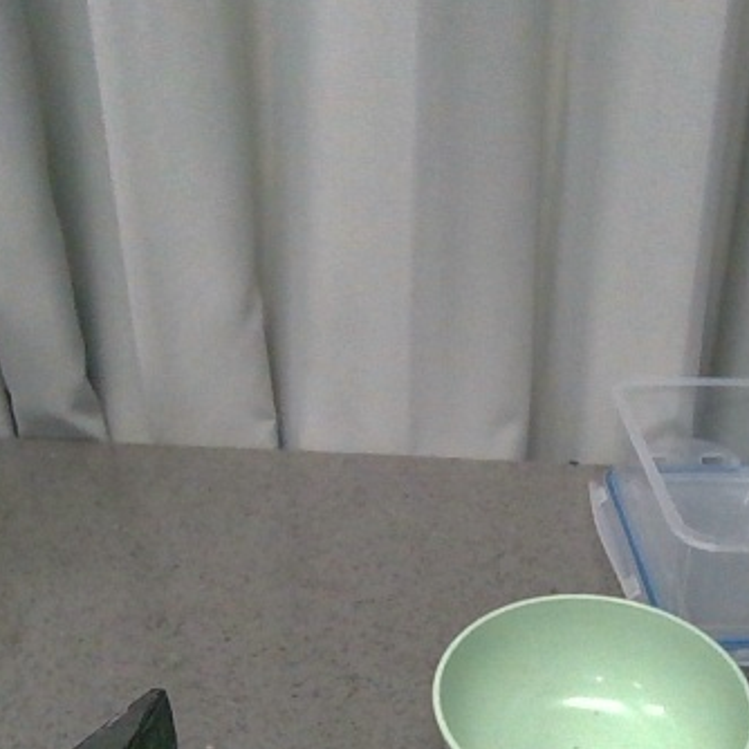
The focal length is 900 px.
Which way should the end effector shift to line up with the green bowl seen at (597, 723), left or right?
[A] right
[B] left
[A]
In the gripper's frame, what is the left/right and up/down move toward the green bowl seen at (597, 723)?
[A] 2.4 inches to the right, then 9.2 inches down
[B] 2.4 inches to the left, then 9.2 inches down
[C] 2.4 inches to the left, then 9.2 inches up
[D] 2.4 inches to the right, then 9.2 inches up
[A]
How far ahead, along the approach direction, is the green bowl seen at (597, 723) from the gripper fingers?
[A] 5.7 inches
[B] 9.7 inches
[B]
